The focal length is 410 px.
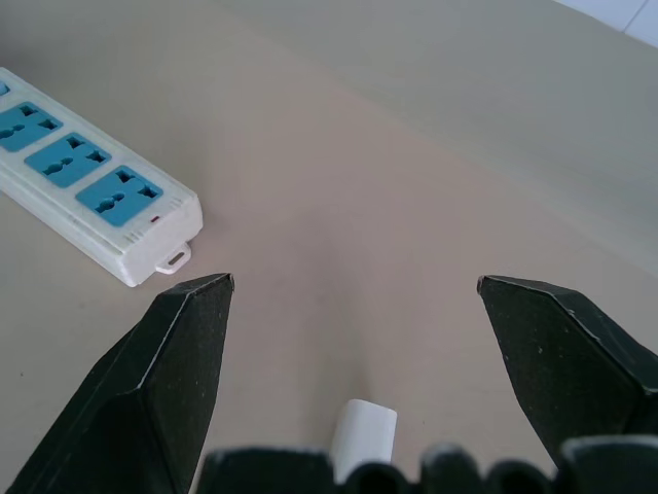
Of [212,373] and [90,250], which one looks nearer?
[212,373]

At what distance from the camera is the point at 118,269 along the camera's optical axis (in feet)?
0.683

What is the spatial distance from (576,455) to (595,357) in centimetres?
2.1

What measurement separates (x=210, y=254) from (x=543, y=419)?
0.660 feet

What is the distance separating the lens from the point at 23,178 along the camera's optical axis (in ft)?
0.700

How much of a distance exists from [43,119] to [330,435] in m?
0.240

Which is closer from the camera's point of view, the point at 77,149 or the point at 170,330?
the point at 170,330

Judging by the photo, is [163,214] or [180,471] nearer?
[180,471]

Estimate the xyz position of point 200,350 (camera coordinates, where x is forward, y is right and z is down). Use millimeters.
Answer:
(79, -24, 20)

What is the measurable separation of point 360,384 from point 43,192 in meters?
0.192

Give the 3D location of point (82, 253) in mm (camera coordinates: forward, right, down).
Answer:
(227, -136, 4)

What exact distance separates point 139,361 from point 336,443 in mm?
149

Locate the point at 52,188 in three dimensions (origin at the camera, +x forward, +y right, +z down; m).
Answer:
(0.212, -0.142, -0.030)

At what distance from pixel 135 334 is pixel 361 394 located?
0.159 m

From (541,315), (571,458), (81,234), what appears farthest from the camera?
(81,234)

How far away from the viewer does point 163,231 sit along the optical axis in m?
0.219

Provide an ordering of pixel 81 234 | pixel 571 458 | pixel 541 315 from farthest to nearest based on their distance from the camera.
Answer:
pixel 81 234, pixel 541 315, pixel 571 458

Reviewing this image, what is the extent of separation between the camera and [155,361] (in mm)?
62

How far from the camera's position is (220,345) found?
95 millimetres

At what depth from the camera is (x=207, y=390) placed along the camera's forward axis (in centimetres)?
8.2

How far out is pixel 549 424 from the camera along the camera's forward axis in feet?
0.245

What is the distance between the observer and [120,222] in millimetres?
208

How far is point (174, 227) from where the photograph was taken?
22.4 centimetres
